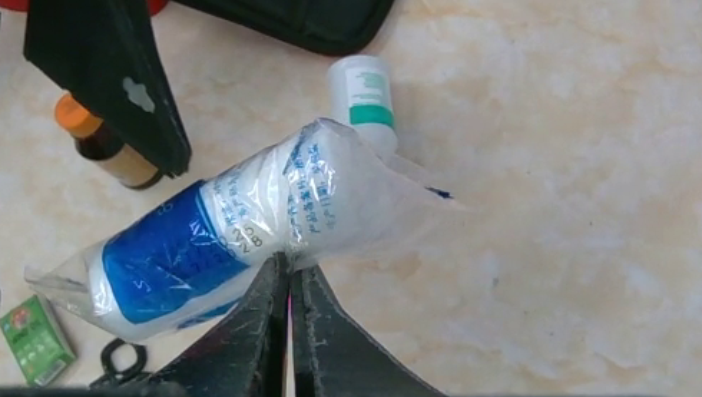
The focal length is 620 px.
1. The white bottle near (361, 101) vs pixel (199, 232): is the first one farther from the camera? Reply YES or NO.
YES
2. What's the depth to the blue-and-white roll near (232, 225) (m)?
roughly 0.143 m
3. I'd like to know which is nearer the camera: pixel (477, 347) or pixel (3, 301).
pixel (477, 347)
